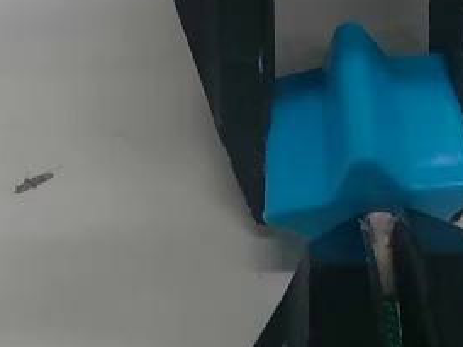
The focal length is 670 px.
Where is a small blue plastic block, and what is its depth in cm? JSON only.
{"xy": [368, 136], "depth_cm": 9.6}
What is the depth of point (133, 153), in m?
0.130
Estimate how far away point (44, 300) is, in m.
0.114
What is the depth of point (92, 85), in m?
0.140
